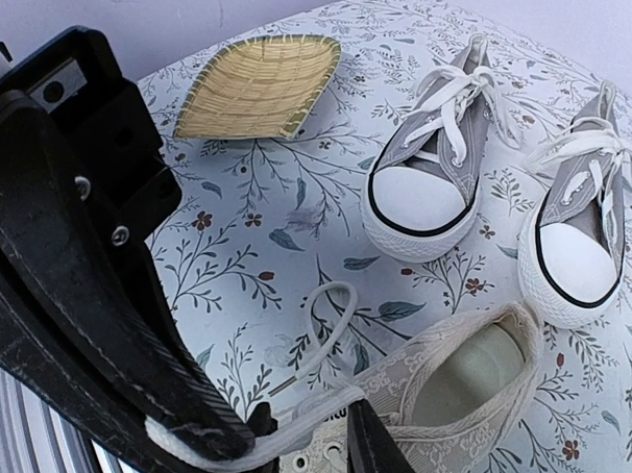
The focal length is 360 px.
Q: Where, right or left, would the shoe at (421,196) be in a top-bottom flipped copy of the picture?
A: right
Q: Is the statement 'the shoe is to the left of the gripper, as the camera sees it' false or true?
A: false
